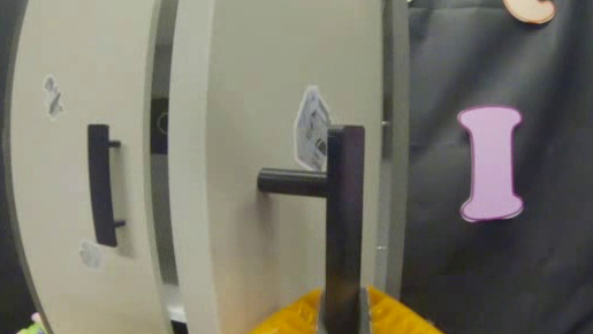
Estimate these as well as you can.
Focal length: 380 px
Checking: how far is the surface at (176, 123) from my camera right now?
0.108 m.
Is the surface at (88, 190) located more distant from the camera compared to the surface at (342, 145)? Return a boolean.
True
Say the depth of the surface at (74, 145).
0.387 m.
